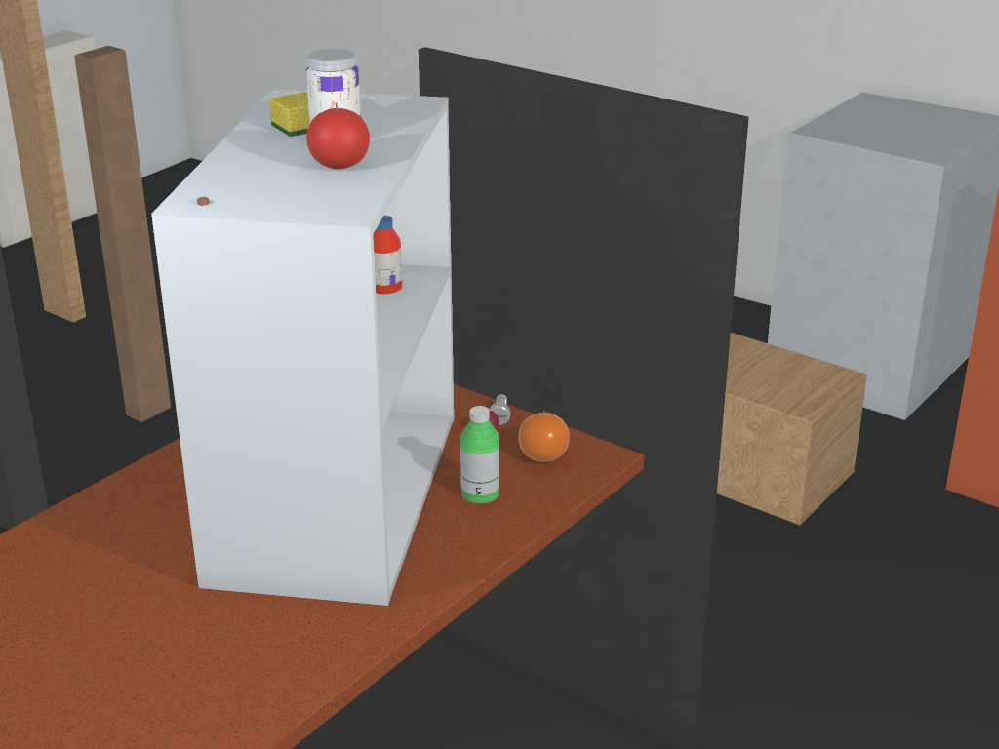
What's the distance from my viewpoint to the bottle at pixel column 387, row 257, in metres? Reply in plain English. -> That's 2.19 m.
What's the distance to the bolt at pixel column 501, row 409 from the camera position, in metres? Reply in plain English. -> About 2.42 m.
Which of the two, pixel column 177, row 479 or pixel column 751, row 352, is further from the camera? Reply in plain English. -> Pixel column 751, row 352 is the farther one.
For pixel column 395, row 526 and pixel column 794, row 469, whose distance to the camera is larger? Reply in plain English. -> Farther: pixel column 794, row 469
